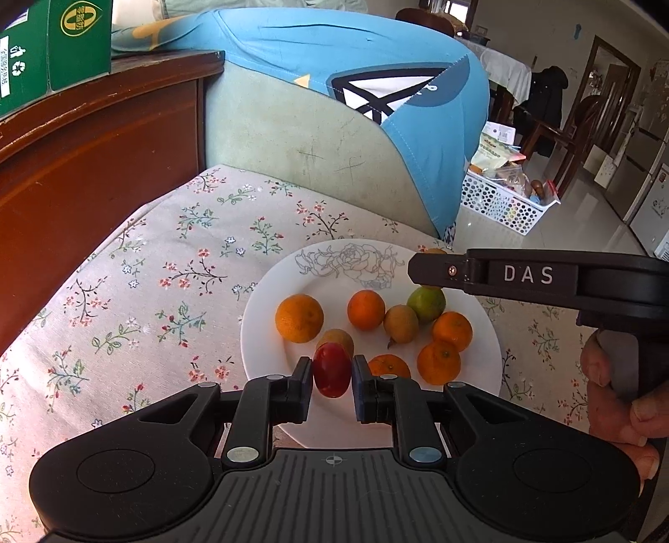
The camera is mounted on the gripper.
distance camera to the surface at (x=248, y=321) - 0.217 metres
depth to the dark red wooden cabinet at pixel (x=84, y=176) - 0.202 metres
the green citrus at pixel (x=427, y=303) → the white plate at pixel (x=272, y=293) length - 0.120 metres
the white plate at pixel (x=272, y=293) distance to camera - 0.239 metres
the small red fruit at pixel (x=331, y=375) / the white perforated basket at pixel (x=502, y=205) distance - 1.187 metres
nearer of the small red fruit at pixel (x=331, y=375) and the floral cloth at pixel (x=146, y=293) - The small red fruit
